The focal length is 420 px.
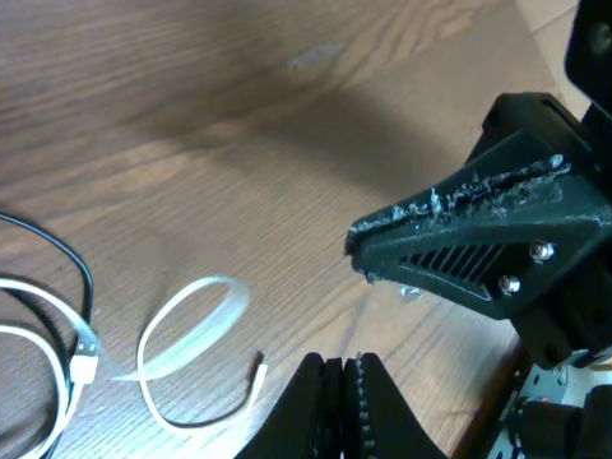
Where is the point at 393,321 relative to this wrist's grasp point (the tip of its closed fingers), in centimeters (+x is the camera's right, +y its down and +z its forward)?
(8.0, 5.8, 31.1)

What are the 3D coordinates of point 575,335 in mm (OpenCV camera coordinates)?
(102, 40, 147)

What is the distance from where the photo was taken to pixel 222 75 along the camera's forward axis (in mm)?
367

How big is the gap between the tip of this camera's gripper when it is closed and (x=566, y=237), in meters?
0.087

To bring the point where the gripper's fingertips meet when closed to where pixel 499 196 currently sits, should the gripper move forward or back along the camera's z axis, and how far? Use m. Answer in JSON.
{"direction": "forward", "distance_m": 0.038}

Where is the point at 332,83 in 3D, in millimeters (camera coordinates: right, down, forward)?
(28, -153, 432)

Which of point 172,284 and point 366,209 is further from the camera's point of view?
point 366,209

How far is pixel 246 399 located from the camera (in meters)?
0.318

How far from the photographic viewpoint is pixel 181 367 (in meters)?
0.300

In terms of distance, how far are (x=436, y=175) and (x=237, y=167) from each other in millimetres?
251

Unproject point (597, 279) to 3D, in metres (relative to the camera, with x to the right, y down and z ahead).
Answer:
(0.104, 0.018, 0.138)

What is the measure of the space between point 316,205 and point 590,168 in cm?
26.6

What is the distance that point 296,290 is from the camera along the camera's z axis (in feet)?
1.180

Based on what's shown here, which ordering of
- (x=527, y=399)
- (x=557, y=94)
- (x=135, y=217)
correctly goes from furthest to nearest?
(x=557, y=94)
(x=527, y=399)
(x=135, y=217)

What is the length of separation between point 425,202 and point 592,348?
0.282 feet

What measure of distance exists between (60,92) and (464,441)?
0.479 meters

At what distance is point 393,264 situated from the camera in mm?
134

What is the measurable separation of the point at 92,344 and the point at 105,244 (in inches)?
2.60

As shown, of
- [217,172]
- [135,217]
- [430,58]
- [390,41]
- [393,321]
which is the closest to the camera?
[135,217]

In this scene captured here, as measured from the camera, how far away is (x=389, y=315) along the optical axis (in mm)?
405

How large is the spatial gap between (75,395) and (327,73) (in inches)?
13.86

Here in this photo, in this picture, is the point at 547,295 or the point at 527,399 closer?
the point at 547,295

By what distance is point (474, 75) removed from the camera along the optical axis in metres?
0.578

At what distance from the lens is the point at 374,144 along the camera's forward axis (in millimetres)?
444

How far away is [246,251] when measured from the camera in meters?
0.344

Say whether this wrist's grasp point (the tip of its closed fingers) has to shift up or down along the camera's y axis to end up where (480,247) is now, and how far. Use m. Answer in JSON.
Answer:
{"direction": "up", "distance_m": 0.027}
